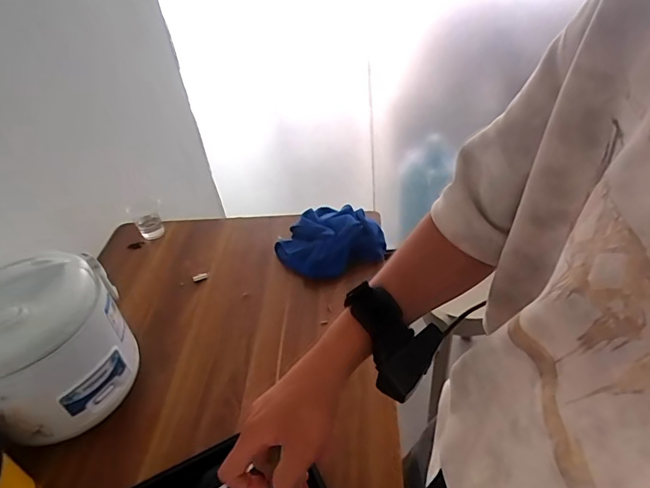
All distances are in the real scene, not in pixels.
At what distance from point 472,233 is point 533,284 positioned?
0.212 ft

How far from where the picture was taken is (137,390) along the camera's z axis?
0.686m

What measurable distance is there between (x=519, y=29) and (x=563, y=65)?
5.108ft

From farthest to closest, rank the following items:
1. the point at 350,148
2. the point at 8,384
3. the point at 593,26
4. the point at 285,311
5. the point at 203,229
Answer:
the point at 350,148, the point at 203,229, the point at 285,311, the point at 8,384, the point at 593,26

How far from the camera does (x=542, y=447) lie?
0.255 m

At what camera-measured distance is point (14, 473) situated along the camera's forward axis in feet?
1.826

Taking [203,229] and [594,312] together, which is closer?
[594,312]

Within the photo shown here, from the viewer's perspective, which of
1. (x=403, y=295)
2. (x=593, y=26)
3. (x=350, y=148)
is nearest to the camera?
(x=593, y=26)

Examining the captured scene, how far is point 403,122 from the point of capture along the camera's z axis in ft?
5.320

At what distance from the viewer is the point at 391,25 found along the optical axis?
1.207 meters

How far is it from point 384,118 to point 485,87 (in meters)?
0.411

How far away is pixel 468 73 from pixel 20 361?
1.553 metres

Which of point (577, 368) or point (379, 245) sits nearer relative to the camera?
point (577, 368)

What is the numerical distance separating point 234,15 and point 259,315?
58.5cm

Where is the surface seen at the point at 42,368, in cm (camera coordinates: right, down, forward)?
(-34.7, 15.3, 55.1)

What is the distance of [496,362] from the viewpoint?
313mm

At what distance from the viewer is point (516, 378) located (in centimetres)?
29.2

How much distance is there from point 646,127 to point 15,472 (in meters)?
0.724

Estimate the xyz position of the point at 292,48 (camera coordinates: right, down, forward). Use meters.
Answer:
(-0.083, -0.504, 1.145)

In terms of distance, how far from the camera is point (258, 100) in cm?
128.8

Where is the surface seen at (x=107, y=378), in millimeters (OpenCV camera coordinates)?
(-299, 184, 617)

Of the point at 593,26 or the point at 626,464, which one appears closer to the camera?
the point at 626,464

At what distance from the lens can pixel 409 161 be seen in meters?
1.809
